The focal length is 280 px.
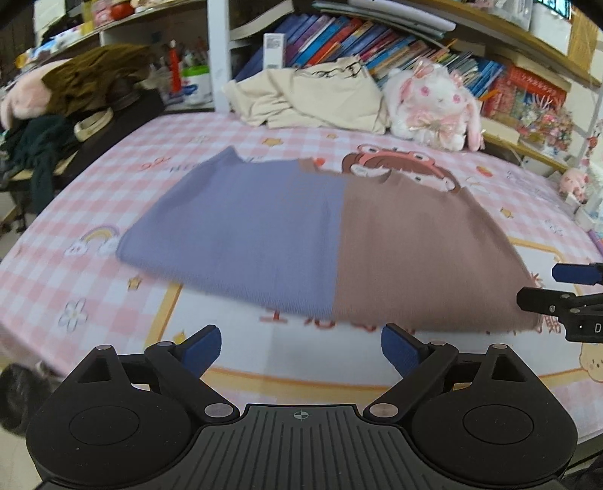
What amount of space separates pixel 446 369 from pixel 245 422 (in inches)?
2.46

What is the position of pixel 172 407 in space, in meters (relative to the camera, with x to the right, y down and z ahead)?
(-0.032, 0.036, 0.057)

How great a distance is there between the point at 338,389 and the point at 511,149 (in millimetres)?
664

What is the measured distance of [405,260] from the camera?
0.867 ft

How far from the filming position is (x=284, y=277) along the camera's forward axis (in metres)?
0.240

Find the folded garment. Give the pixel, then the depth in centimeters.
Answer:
(332, 241), 27.2 centimeters

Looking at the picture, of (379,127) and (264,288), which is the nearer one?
(264,288)

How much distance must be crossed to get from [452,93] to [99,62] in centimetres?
74.9

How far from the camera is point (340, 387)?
0.189 meters

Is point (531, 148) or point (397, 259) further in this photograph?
point (531, 148)

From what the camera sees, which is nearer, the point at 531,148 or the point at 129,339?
the point at 129,339

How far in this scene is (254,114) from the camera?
49.8 cm

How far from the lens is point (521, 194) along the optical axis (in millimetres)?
410

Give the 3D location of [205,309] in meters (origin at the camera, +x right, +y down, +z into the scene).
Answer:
(-0.083, 0.041, 0.228)

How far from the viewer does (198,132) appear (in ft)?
1.595

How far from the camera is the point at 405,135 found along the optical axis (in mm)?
486

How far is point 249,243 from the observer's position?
0.884 ft

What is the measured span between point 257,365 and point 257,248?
111mm

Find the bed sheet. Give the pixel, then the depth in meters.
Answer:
(113, 302), 0.224 meters
